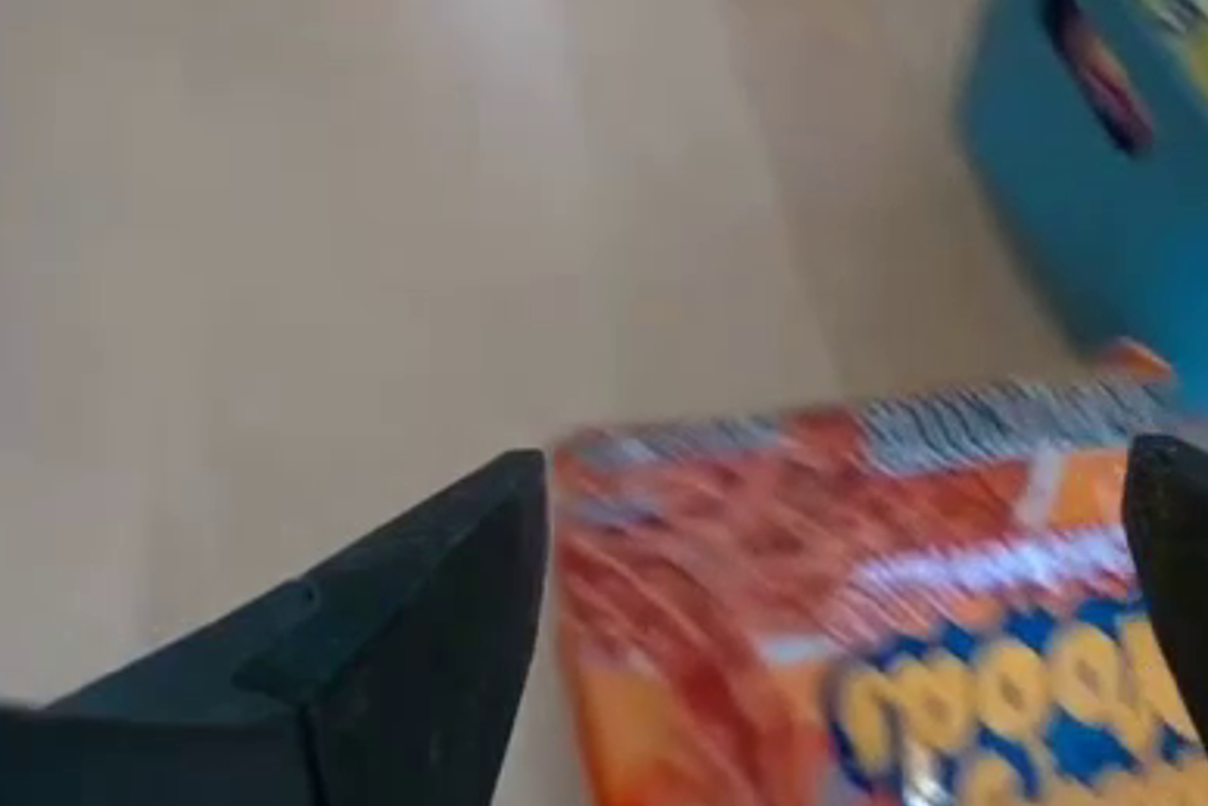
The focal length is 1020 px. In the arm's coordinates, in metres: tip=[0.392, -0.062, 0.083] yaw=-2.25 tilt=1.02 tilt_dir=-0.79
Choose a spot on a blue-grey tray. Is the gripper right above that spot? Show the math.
Blue-grey tray: at (1134, 182)
Spot straight below the gripper: (729, 676)
Gap right in the image ≈ 0.079 m
Gap up in the image ≈ 0.097 m
Image right, in the arm's axes = (cos(yaw), sin(yaw)) = (cos(-2.25), sin(-2.25)) = (-0.628, -0.778)
Image up, in the arm's axes = (-sin(yaw), cos(yaw)) = (0.778, -0.628)
Move = gap right × image right + gap up × image up = 0.079 × (-0.628, -0.778) + 0.097 × (0.778, -0.628) = (0.026, -0.122) m
Goal = tip + move = (0.392, -0.062) + (0.026, -0.122) = (0.418, -0.184) m
Distance to move = √(0.026² + (-0.122)²) = 0.125 m
Lined up (within 0.02 m)? 0.125 ≥ 0.02, so no
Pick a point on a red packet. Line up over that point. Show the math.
Red packet: at (901, 617)
Spot straight below the gripper: (729, 676)
Gap right in the image ≈ 0.027 m
Gap up in the image ≈ 0.011 m
Image right, in the arm's axes = (cos(yaw), sin(yaw)) = (cos(-2.25), sin(-2.25)) = (-0.628, -0.778)
Image up, in the arm's axes = (-sin(yaw), cos(yaw)) = (0.778, -0.628)
Move = gap right × image right + gap up × image up = 0.027 × (-0.628, -0.778) + 0.011 × (0.778, -0.628) = (-0.008, -0.028) m
Goal = tip + move = (0.392, -0.062) + (-0.008, -0.028) = (0.384, -0.090) m
Distance to move = √((-0.008)² + (-0.028)²) = 0.029 m
Lined up before the move (within 0.02 m)? 0.029 ≥ 0.02, so no
